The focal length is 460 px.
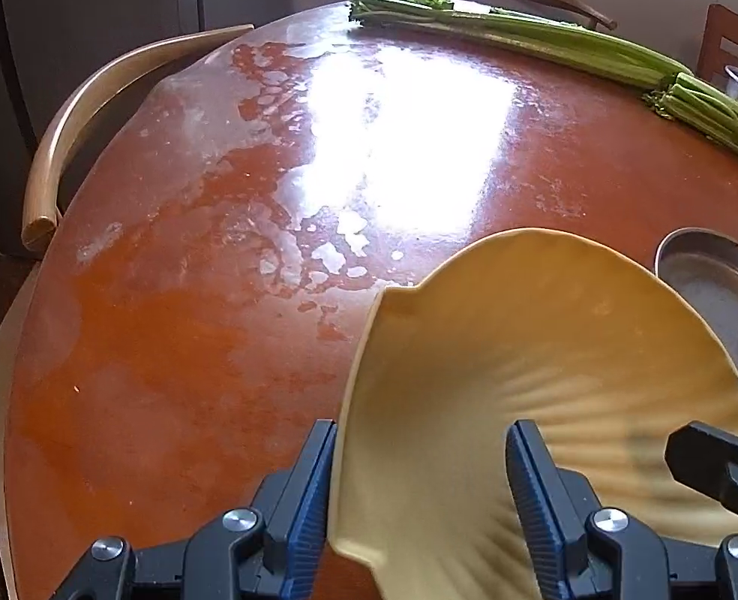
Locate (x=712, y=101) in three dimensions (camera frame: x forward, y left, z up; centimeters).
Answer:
(36.6, -36.7, 22.5)

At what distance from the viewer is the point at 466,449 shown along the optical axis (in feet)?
0.428

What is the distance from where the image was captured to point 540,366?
147 mm

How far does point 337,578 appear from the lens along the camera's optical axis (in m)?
0.131

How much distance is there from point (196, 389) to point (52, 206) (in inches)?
11.31

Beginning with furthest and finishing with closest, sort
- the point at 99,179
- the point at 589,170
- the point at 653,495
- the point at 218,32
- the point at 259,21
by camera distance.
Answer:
the point at 259,21
the point at 218,32
the point at 589,170
the point at 99,179
the point at 653,495

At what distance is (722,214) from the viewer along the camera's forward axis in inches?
11.35

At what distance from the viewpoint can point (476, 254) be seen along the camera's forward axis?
145 millimetres

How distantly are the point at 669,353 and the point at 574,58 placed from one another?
1.410 ft

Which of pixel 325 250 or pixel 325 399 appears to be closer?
pixel 325 399

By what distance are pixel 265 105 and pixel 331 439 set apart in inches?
11.26

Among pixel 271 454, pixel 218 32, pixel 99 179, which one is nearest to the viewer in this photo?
pixel 271 454

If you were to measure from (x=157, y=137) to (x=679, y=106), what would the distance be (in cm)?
50.7

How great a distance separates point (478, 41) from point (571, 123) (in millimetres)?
185

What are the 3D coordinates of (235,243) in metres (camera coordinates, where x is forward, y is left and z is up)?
(0.225, 0.067, 0.028)

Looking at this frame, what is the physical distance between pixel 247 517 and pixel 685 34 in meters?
1.583

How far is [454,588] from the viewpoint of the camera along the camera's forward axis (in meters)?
0.103

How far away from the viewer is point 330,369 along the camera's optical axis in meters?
0.183

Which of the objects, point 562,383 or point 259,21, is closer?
point 562,383

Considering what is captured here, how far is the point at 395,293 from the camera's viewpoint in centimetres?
13.1

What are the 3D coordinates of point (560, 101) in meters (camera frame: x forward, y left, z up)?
(0.374, -0.172, 0.187)

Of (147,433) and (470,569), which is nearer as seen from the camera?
(470,569)

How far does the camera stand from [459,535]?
0.115 meters
